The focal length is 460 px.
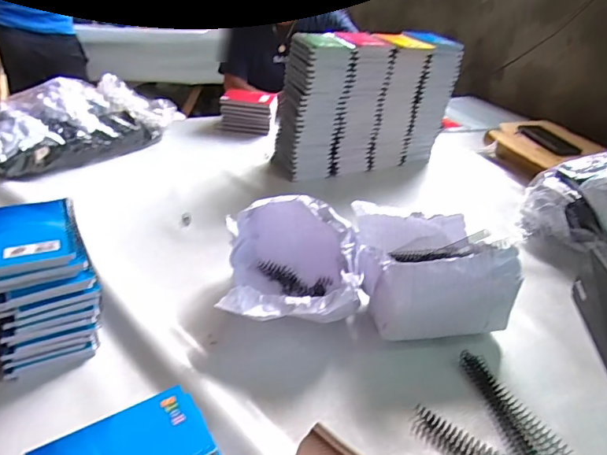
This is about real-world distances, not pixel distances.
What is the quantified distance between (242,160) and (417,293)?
2.277ft

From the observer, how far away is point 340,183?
1.086m

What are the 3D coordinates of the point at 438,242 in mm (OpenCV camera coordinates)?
(213, 24, 725)

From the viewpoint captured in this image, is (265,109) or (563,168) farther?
(265,109)

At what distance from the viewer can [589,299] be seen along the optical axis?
2.205ft

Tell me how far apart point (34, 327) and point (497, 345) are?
567 millimetres

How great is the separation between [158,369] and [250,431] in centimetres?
14.2

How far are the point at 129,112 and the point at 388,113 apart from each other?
1.980 feet

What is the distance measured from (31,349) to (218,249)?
312mm

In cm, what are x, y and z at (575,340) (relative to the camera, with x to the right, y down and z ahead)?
(38.7, 16.0, 64.4)

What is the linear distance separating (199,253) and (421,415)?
1.403 feet

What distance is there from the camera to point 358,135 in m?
1.056

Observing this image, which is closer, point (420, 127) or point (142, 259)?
point (142, 259)

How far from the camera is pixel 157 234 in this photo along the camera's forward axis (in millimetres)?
792

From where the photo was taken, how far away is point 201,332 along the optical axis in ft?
1.989

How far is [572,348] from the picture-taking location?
62.9 cm

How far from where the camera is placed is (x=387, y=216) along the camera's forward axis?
70.9 centimetres

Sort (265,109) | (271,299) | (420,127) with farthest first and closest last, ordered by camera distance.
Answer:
(265,109), (420,127), (271,299)

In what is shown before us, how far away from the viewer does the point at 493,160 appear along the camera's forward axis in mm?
1253

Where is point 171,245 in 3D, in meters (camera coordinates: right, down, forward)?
(-0.217, 0.029, 0.770)

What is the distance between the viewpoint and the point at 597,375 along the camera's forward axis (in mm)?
587

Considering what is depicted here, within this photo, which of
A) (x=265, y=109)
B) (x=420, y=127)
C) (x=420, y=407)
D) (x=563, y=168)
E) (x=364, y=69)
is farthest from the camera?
(x=265, y=109)

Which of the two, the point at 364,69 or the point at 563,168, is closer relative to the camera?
the point at 563,168
